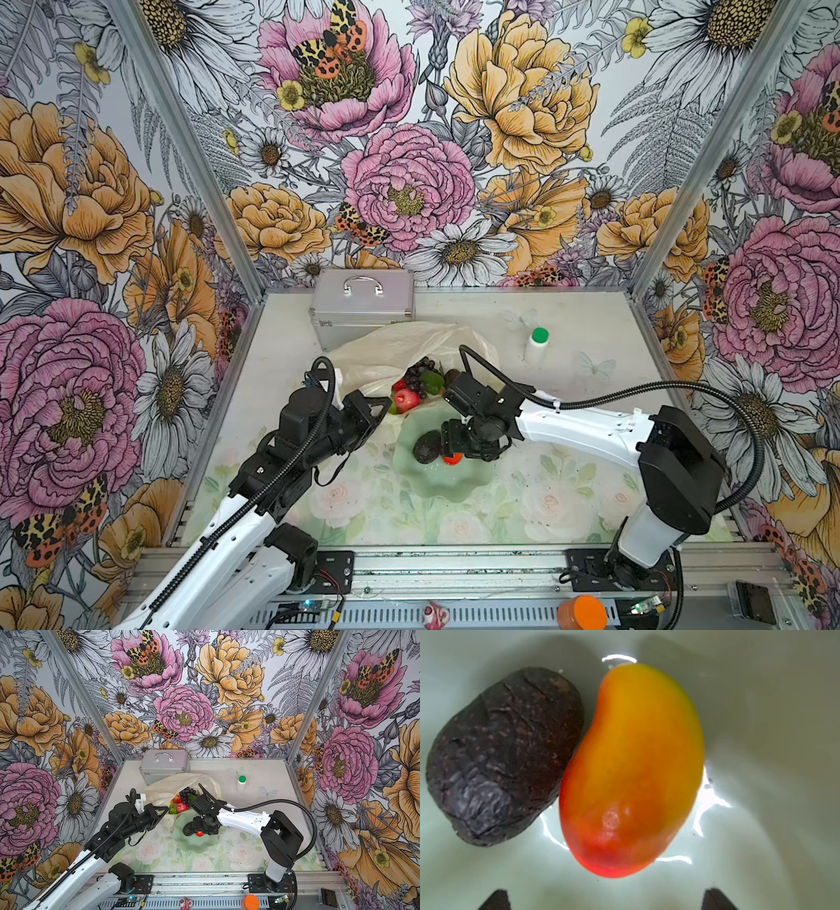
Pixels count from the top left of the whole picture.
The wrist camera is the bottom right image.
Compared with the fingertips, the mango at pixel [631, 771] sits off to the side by 1 cm right.
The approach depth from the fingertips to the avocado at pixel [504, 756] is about 3 cm.
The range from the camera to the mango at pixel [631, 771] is 9 cm.
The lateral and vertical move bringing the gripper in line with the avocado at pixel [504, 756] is 4 cm left and 4 cm up.
